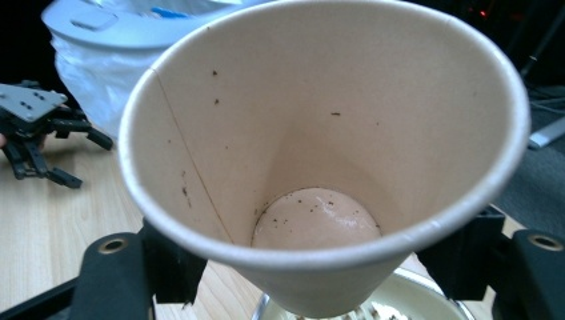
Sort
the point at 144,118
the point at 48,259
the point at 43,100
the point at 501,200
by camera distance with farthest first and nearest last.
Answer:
the point at 501,200, the point at 43,100, the point at 48,259, the point at 144,118

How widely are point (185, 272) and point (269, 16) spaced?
0.076m

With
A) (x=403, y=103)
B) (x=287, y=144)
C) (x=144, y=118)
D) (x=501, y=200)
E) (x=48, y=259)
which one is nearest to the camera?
(x=144, y=118)

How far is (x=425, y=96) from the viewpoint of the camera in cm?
8.4

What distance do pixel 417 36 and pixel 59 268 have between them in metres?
0.433

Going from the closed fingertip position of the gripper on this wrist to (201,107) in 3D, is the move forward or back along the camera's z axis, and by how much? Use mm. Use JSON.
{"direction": "back", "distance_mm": 23}

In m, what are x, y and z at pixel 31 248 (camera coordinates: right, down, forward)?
(-0.314, 0.112, 0.361)

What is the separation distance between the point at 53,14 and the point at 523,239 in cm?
32.1

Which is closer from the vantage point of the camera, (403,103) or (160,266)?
(160,266)

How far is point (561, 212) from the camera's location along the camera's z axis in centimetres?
113.4

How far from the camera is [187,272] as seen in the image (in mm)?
71

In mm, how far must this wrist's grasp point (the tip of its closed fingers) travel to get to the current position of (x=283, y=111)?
27

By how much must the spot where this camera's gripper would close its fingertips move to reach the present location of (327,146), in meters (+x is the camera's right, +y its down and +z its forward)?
(0.012, -0.013, 0.020)

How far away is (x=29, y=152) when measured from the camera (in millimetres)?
390

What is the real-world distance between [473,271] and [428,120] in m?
0.042

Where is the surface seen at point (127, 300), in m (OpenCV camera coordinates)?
(-0.028, 0.025, 0.051)

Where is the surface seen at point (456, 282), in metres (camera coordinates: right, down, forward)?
(0.044, 0.031, 0.072)

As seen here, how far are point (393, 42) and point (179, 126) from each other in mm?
67

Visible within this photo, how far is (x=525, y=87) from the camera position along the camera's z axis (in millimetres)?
1680

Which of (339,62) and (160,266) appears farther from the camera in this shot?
(339,62)

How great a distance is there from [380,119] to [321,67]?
0.090ft

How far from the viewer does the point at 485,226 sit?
66mm

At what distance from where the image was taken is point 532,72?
170.1cm

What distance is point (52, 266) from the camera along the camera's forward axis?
0.345m

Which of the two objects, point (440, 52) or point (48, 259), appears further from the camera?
point (48, 259)

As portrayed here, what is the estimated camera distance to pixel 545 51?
5.300 ft

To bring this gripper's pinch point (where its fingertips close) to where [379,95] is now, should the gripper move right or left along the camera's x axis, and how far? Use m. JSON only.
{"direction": "right", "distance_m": 0.023}
